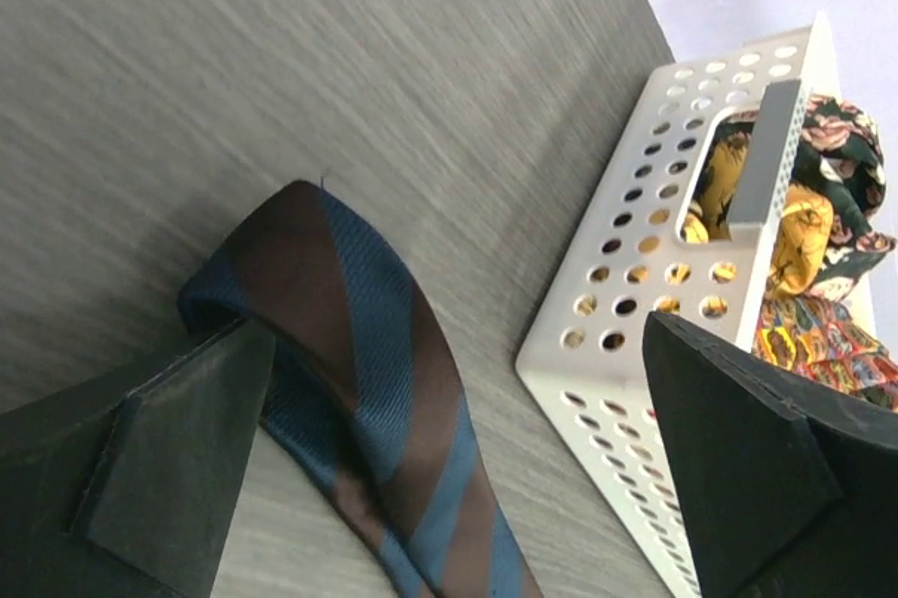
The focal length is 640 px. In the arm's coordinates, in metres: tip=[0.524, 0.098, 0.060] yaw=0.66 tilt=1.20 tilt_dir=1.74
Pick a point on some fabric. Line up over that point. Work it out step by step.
Fabric: pixel (367, 416)
Spot straight below the gripper: (439, 321)
Gap right in the picture ≈ -0.020 m
Gap up in the picture ≈ -0.020 m
Picture right, in the arm's axes = (cos(yaw), sin(yaw)) = (cos(0.66), sin(0.66)) = (0.790, 0.613)
Picture up, in the arm's axes = (-sin(yaw), cos(yaw)) = (-0.613, 0.790)
Move = gap right × picture right + gap up × picture up = -0.020 × (0.790, 0.613) + (-0.020) × (-0.613, 0.790) = (-0.004, -0.028) m
Target = tip + move = (0.524, 0.098) + (-0.004, -0.028) = (0.520, 0.070) m
Length of the move = √((-0.004)² + (-0.028)²) = 0.028 m
Lined up already (within 0.02 m)? 0.028 ≥ 0.02, so no
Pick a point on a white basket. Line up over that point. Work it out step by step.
White basket: pixel (582, 376)
Spot straight below the gripper: (439, 321)
Gap right in the picture ≈ 0.080 m
Gap up in the picture ≈ -0.021 m
Picture right, in the arm's axes = (cos(yaw), sin(yaw)) = (cos(0.66), sin(0.66)) = (0.790, 0.613)
Picture up, in the arm's axes = (-sin(yaw), cos(yaw)) = (-0.613, 0.790)
Move = gap right × picture right + gap up × picture up = 0.080 × (0.790, 0.613) + (-0.021) × (-0.613, 0.790) = (0.076, 0.032) m
Target = tip + move = (0.524, 0.098) + (0.076, 0.032) = (0.600, 0.130) m
Length of the move = √(0.076² + 0.032²) = 0.082 m
Lined up already (within 0.02 m)? 0.082 ≥ 0.02, so no
